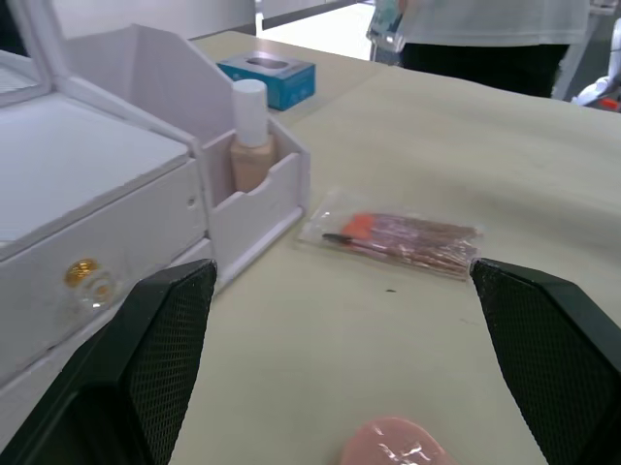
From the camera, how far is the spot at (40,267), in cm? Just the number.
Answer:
15.0
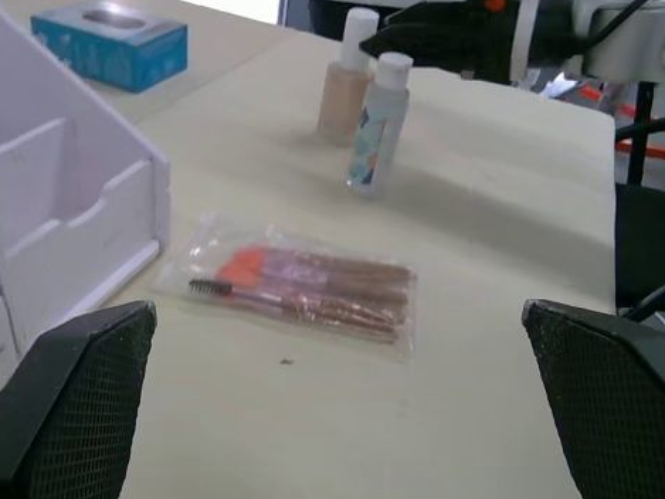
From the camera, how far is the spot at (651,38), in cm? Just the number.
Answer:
37.2
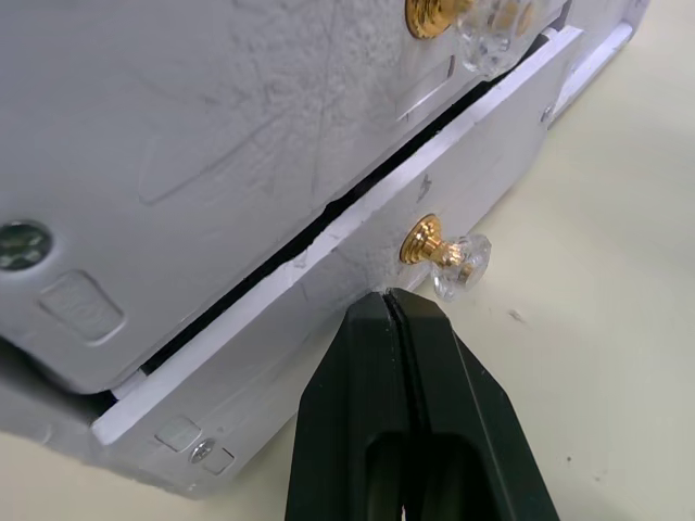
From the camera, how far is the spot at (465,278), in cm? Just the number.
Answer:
9.7
